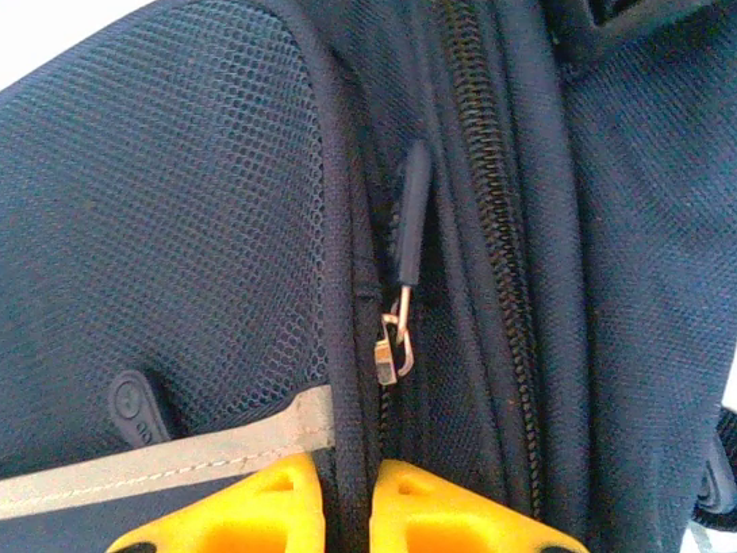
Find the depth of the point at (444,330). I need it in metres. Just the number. 0.096
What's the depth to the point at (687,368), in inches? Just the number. 3.6
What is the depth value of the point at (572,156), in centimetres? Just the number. 9.6
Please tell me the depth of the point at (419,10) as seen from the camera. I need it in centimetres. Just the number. 9.4
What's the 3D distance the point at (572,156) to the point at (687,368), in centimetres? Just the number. 4.1
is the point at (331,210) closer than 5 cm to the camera no
